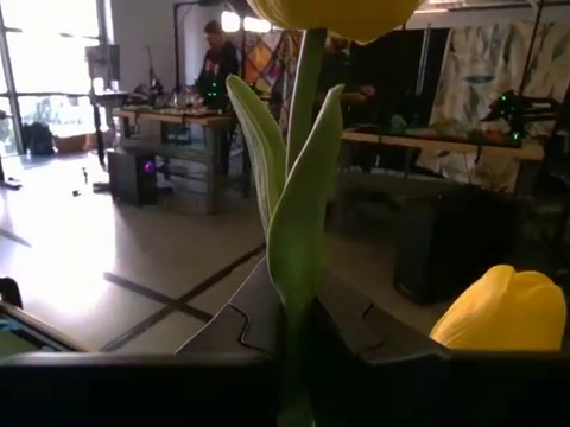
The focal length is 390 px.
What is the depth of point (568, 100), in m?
2.371
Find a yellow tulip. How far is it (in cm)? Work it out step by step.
Pixel: (361, 19)
Edges: (268, 20), (406, 20)
Apparent size = 406 − 268 = 138 px
True size ≈ 3.7 cm
Depth = focal length × true size ÷ apparent size = 390 × 3.7 ÷ 138 = 10.5 cm
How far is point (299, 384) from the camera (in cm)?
8.3
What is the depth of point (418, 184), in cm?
263.9
